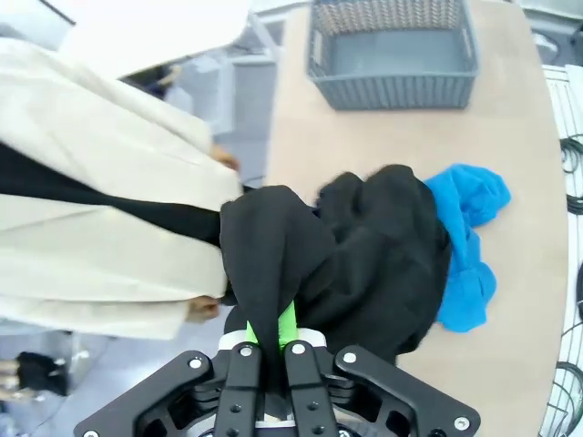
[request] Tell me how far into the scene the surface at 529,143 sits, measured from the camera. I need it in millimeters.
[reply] 495
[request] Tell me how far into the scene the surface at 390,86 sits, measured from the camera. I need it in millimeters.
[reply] 514
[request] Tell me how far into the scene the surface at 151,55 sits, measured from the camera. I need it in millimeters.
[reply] 929
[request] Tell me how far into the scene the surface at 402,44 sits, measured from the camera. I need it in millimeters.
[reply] 613
